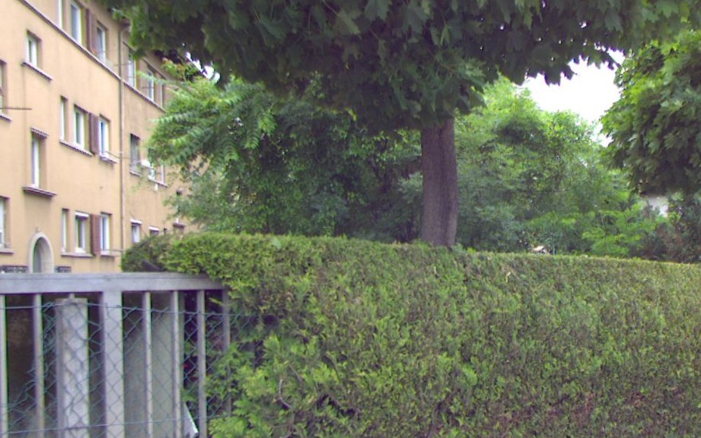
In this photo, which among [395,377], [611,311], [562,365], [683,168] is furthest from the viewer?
[683,168]

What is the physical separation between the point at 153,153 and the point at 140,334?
32.7 feet

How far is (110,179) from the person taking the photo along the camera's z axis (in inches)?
995

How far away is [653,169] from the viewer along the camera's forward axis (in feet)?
25.8

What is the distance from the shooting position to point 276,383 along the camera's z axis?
11.9ft

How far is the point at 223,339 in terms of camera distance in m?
3.73

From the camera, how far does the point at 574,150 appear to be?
12706 mm

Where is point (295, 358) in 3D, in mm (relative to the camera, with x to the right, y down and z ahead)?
(-272, 668, 3707)

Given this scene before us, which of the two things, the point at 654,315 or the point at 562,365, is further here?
the point at 654,315

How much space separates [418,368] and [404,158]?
8582 millimetres

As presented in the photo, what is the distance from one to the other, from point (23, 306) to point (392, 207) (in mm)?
10367

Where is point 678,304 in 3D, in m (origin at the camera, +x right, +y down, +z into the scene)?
(2.72, 0.67, 6.04)

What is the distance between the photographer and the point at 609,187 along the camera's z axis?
13.1m

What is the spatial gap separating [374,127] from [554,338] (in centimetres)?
182

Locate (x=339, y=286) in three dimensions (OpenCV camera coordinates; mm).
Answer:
(-55, 339, 3897)

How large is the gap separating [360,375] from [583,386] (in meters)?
2.14

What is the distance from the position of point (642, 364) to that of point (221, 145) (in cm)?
815

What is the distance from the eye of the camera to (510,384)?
465 centimetres

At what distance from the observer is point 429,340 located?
4195 mm

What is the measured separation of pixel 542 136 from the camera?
41.8ft

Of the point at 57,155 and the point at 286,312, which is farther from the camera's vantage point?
the point at 57,155

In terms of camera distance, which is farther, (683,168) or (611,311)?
(683,168)

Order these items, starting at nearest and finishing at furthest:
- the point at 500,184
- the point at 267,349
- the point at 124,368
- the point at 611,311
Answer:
the point at 124,368 → the point at 267,349 → the point at 611,311 → the point at 500,184
